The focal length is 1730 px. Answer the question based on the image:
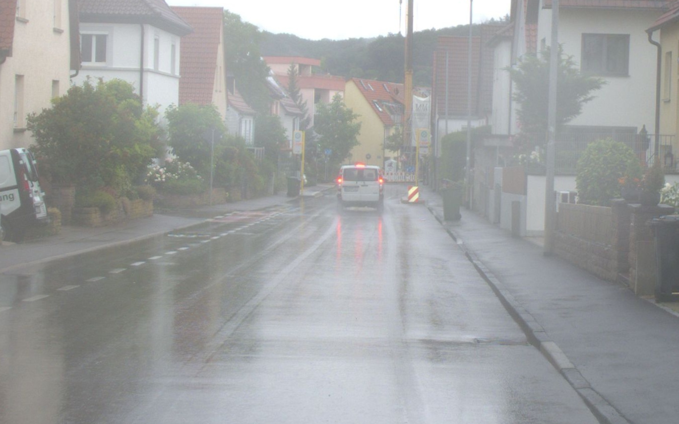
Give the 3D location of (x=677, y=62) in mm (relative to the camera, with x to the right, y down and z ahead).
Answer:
(9737, -4265, 49642)

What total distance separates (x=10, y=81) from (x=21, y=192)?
8.00 metres

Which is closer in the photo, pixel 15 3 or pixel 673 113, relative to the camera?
pixel 15 3

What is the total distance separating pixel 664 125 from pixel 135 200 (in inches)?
721

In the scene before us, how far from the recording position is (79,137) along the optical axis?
44124 millimetres

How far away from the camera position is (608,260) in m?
24.6

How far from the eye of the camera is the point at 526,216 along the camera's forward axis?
140 ft

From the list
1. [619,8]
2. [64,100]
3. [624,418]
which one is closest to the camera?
[624,418]

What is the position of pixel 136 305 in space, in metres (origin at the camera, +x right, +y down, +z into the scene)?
(-5.14, 2.36, 43.80)

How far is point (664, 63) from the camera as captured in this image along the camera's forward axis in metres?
55.1

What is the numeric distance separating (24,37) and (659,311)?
2713cm

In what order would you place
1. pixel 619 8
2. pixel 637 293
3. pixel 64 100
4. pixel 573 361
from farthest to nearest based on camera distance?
pixel 619 8 → pixel 64 100 → pixel 637 293 → pixel 573 361

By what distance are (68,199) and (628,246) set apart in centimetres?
2258

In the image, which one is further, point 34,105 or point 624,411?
point 34,105

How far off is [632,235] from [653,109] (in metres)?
34.1

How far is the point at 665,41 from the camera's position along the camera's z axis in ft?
180

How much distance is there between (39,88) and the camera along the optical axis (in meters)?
45.1

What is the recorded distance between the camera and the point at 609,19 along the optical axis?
55.1 m

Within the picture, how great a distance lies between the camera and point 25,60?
43.3 m

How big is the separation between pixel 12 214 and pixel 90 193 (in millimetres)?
10502

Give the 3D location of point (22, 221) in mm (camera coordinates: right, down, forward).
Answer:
(-6436, 190, 35044)

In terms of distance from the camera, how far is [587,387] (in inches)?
479

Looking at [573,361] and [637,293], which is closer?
[573,361]
